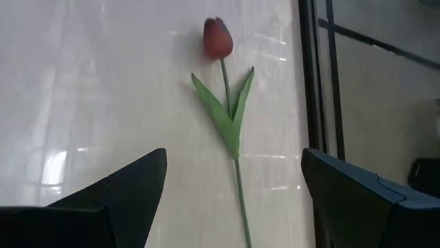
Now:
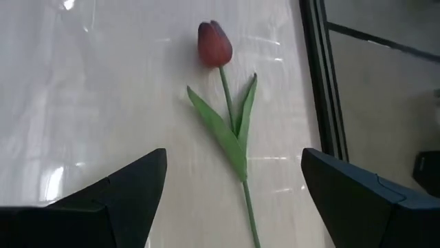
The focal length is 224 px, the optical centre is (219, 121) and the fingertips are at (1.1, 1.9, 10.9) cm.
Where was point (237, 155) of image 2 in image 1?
[230, 134]
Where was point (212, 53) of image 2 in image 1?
[215, 46]
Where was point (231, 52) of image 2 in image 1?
[232, 46]
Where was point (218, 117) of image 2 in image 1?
[218, 102]
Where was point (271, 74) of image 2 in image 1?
[267, 68]
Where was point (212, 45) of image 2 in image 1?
[216, 39]
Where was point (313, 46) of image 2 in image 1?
[307, 44]
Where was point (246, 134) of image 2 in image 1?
[241, 118]
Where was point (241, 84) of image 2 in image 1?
[240, 74]
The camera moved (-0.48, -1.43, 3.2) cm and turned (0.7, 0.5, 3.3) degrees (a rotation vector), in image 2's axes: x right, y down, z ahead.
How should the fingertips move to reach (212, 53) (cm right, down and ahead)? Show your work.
Same point in image 1: (215, 46)
Lens distortion: small
Without the rotation = (215, 46) rotated by (-0.7, -0.5, -3.3) degrees = (209, 49)
Shift in y = 49 - 53 = -4 px, too small to triangulate
Estimated depth ≈ 22.1 cm
Right of the camera = (x - centre x) × depth / focal length = (212 - 219) × 22.1 / 224 = -0.7 cm
Down from the camera = (y - centre y) × depth / focal length = (53 - 121) × 22.1 / 224 = -6.7 cm
From the fingertips = (right, down, depth) - fingertips = (-0.7, -6.7, 22.1) - (1.1, 1.9, 10.9) = (-1.8, -8.6, 11.2) cm
If I closed now, would that point be between the fingertips? no
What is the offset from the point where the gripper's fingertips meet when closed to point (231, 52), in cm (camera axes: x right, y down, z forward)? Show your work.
Same point in image 1: (232, 46)
Lens distortion: small
Without the rotation = (232, 46) rotated by (-0.7, -0.5, -3.3) degrees = (226, 48)
Shift in x = 226 - 231 = -5 px, too small to triangulate
Estimated depth ≈ 22.5 cm
Right of the camera = (x - centre x) × depth / focal length = (231 - 219) × 22.5 / 224 = 1.2 cm
Down from the camera = (y - centre y) × depth / focal length = (52 - 121) × 22.5 / 224 = -6.9 cm
From the fingertips = (right, down, depth) - fingertips = (1.2, -6.9, 22.5) - (1.1, 1.9, 10.9) = (0.1, -8.8, 11.6) cm
If I closed now, would that point be between the fingertips? no
